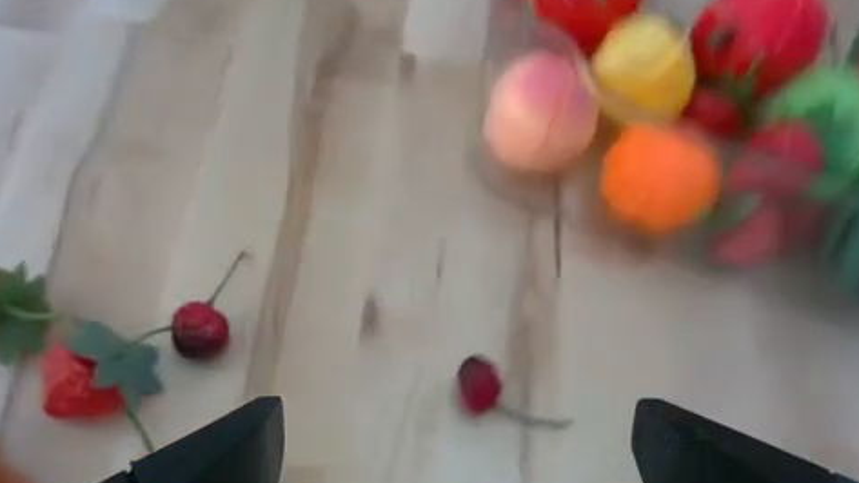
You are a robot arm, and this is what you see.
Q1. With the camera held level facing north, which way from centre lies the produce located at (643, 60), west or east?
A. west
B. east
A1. B. east

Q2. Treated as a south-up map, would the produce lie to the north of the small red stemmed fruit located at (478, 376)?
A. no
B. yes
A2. A. no

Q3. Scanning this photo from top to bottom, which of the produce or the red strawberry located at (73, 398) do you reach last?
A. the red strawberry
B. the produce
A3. A. the red strawberry

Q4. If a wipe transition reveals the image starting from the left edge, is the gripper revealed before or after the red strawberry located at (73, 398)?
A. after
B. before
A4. A. after

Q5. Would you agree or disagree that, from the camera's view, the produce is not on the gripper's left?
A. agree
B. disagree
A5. A. agree

